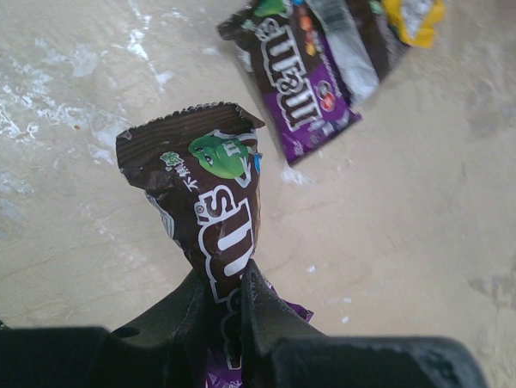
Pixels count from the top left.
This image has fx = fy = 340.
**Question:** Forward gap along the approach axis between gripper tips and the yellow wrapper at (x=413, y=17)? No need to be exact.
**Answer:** 153 millimetres

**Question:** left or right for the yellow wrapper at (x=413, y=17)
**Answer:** right

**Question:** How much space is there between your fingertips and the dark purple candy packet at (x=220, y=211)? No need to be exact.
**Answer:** 53 millimetres

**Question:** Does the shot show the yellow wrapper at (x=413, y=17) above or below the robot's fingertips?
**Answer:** above

